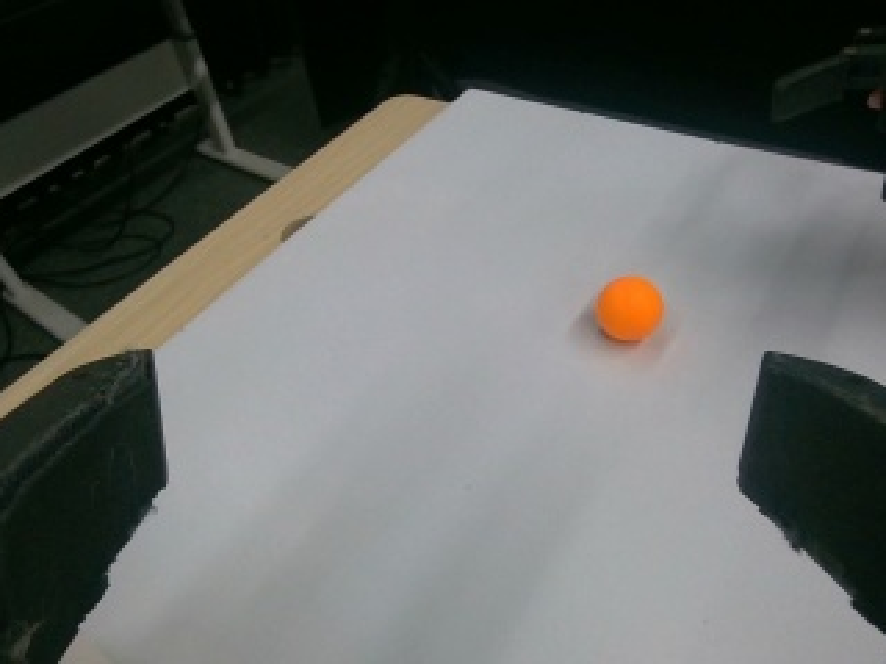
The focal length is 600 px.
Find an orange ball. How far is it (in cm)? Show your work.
Position in the image: (629, 308)
Opposite edges: (604, 333), (651, 286)
Span in pixels = sqrt((651 - 604)**2 + (333 - 286)**2) = 66 px
Physical span ~ 3.9 cm
Distance = focal length * physical span / span in pixels = 600 * 3.9 / 66 = 35.5 cm
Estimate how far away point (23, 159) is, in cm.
148.8
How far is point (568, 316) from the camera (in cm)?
40.3
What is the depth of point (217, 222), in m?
1.672
